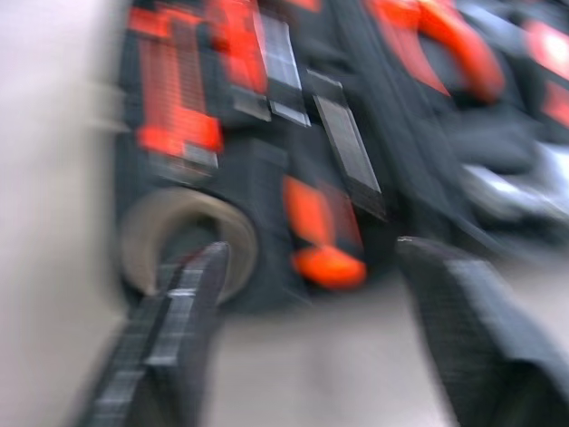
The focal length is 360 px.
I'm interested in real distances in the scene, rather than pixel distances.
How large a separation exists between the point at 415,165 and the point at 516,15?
128 millimetres

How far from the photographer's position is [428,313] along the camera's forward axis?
8.5 cm

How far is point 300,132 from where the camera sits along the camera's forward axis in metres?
0.174

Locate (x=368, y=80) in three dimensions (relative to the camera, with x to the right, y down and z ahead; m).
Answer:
(0.042, -0.067, 0.179)

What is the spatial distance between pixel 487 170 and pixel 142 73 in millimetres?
186

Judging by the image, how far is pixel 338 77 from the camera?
0.607ft

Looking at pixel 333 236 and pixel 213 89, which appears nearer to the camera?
pixel 333 236

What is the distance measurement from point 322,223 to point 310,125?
5.3cm

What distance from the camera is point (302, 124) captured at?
176mm

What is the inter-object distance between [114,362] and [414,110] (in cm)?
16.3

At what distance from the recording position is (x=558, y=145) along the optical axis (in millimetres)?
163

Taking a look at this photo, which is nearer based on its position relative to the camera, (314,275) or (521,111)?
(314,275)

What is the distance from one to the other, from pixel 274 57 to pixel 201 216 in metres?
0.101

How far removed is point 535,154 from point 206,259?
155 mm

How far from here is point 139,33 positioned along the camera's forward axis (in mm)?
216

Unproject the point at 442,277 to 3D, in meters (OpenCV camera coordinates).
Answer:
(0.034, 0.014, 0.077)

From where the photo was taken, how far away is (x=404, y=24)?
0.670ft

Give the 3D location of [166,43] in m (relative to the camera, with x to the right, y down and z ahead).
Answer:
(-0.069, -0.100, 0.207)

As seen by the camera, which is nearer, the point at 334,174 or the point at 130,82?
the point at 334,174

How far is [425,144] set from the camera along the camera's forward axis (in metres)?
0.162

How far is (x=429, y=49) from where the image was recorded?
0.197 meters
